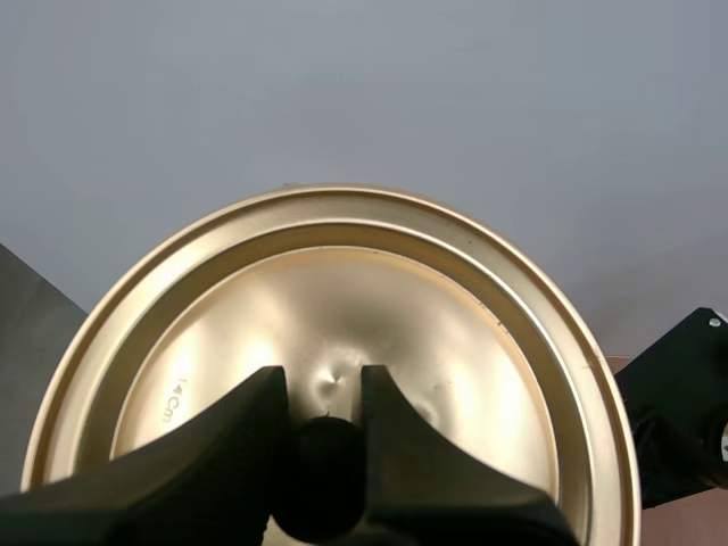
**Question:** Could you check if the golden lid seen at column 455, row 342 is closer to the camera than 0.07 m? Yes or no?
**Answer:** No

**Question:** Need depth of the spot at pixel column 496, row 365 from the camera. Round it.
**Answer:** 0.14 m or so.

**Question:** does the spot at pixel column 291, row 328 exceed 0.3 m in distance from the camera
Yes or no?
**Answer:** No

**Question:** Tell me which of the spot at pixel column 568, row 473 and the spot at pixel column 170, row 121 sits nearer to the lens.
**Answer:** Pretty sure it's the spot at pixel column 568, row 473.

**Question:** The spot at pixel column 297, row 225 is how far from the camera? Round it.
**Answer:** It's 0.14 m away.

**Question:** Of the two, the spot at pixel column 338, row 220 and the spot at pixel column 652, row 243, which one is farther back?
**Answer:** I think the spot at pixel column 652, row 243.

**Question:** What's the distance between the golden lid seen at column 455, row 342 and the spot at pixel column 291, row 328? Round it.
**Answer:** Just about 0.05 m.

